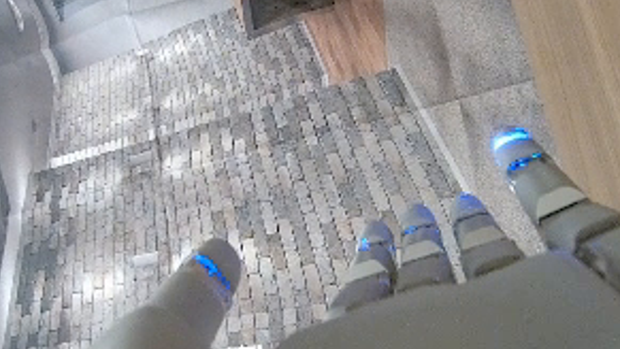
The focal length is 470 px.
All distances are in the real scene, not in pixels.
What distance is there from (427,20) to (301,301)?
1.131 feet

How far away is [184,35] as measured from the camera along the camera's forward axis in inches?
25.71

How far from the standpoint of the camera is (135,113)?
2.208 feet

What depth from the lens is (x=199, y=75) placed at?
0.647 metres

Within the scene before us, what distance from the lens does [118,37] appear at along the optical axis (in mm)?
687

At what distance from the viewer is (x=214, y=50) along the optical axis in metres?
0.639

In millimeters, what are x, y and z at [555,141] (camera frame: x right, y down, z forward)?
(241, -30, 477)

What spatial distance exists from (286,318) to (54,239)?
0.377 m

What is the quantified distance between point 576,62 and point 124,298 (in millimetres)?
592

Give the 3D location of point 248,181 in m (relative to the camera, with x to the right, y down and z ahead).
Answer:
(-0.082, 0.009, 0.611)

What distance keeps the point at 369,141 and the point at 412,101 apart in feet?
0.215

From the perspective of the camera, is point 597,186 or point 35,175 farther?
point 35,175

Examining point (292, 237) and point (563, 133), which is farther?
point (292, 237)

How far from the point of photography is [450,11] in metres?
0.553

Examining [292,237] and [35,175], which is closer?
[292,237]

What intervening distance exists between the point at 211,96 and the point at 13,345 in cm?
46.1

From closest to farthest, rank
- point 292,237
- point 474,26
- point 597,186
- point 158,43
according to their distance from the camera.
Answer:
point 597,186, point 474,26, point 292,237, point 158,43

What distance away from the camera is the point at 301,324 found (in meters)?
0.580

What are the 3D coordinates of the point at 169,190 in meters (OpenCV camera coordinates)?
(-0.196, 0.020, 0.645)

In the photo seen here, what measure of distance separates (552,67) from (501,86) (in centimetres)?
9.9

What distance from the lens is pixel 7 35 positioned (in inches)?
29.70

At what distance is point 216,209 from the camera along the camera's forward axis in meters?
0.622

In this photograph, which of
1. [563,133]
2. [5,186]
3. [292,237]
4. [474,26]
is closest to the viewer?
[563,133]
